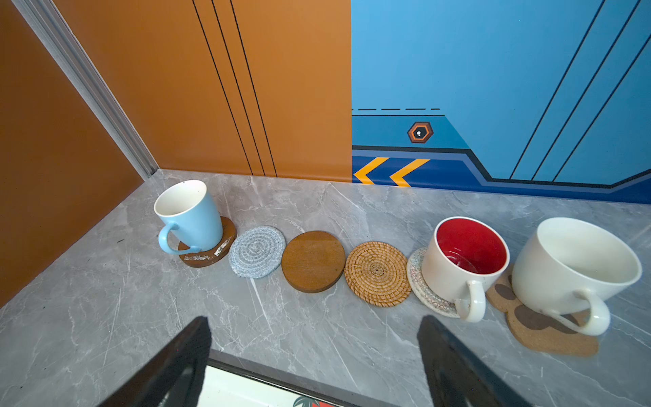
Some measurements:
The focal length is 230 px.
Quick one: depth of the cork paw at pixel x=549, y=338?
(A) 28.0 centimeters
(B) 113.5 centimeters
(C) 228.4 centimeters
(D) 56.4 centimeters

A

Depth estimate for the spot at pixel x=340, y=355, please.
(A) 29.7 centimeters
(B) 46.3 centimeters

A

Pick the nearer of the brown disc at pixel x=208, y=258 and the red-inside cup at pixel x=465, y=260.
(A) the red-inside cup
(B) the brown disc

A

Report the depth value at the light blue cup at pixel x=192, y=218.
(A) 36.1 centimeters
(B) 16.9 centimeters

A

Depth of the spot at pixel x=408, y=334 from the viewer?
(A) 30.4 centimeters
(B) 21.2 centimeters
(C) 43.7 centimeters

A

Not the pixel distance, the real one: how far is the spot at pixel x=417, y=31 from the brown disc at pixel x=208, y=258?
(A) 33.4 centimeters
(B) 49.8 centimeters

B

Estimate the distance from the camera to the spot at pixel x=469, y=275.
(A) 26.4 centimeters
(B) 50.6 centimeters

A

